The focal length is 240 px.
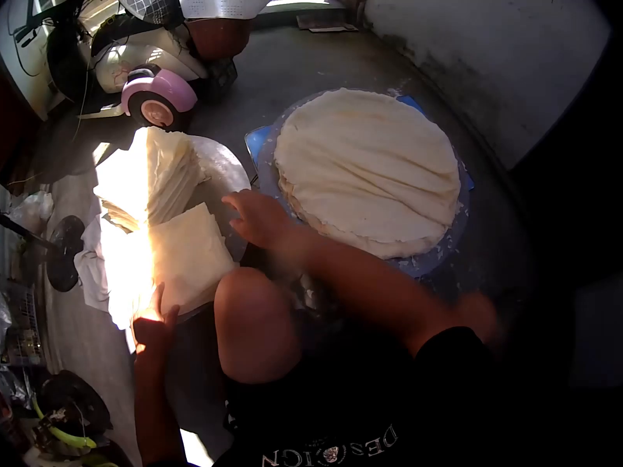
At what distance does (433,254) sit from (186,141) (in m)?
0.659

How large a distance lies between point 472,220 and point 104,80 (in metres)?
1.960

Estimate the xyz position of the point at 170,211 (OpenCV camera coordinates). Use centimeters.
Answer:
(-34.7, -5.0, 51.7)

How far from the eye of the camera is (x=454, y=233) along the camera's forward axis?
1.890 feet

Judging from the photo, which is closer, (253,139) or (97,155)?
(253,139)

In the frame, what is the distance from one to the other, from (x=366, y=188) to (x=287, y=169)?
0.624 feet

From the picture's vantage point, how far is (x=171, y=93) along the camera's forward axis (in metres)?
0.721

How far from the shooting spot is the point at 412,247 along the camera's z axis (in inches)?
20.35

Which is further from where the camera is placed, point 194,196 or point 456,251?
point 456,251

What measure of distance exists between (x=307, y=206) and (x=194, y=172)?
31.1 centimetres

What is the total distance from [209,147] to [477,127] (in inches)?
61.09

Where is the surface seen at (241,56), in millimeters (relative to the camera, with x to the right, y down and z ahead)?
(-496, -1278, 1337)

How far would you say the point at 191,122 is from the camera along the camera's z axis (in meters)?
1.063

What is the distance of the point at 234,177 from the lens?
2.074 ft

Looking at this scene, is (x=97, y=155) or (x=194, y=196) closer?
(x=194, y=196)

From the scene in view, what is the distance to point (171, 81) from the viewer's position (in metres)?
0.699

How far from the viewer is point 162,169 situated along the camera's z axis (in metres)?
0.444

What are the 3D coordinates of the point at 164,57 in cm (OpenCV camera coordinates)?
(-64.3, -77.4, 69.2)

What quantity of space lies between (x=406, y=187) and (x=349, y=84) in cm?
107.6

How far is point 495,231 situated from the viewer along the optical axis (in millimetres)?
936

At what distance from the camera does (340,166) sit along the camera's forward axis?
0.556 meters
